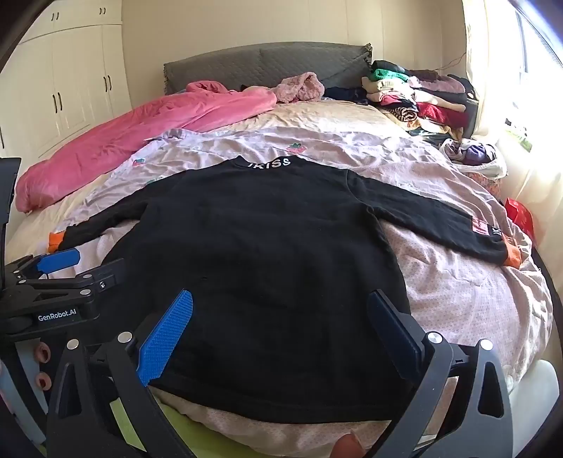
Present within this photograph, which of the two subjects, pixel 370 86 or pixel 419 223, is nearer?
pixel 419 223

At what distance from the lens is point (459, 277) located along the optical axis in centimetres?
21.4

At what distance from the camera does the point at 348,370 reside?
0.161 m

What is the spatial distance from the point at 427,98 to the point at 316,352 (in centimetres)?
188.9

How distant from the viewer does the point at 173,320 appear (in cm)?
8.6

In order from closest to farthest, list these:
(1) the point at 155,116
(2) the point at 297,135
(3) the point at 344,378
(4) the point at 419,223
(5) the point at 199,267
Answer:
(3) the point at 344,378, (5) the point at 199,267, (4) the point at 419,223, (2) the point at 297,135, (1) the point at 155,116

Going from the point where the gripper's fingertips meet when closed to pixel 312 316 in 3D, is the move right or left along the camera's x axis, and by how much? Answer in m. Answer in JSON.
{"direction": "right", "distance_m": 0.032}

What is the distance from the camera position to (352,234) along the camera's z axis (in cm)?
28.5

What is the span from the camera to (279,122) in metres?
0.906

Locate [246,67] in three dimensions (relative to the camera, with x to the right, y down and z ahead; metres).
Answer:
(-0.333, -1.616, 1.659)

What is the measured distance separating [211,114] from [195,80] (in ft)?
4.612

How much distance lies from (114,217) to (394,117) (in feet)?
5.766

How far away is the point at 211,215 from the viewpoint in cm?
33.9

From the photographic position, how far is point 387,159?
48.0 cm

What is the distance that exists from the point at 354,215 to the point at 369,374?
0.736 feet

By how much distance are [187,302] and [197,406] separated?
14.0 centimetres

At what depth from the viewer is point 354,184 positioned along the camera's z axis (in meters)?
0.393

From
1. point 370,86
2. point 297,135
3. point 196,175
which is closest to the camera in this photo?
point 196,175

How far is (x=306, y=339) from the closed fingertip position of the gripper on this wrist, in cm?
9.3

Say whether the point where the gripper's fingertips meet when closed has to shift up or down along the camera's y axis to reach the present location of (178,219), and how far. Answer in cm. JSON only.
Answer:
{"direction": "up", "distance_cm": 5.7}

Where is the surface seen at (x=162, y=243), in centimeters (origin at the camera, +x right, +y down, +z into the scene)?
(-17.2, 1.8, 28.2)

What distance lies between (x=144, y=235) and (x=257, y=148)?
0.386m

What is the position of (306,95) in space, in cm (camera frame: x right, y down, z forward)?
(21.2, -109.4, 148.4)

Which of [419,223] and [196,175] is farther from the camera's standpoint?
[196,175]

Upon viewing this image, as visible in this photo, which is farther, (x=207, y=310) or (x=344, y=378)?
(x=207, y=310)

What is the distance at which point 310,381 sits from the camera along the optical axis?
159 mm

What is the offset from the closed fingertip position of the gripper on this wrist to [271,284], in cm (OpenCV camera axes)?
(-1.1, 2.2, 10.7)
